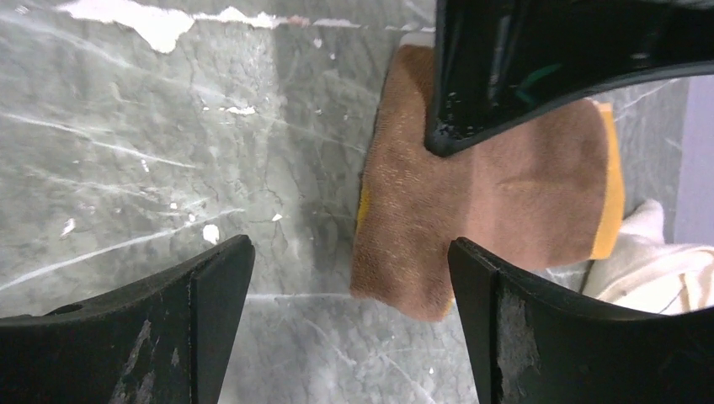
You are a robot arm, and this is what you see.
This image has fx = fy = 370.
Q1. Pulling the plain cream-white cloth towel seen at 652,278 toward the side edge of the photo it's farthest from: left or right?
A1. Left.

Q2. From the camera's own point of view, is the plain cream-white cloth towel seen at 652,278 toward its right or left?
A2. Right.

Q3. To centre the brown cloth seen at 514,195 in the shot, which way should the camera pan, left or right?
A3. Right.

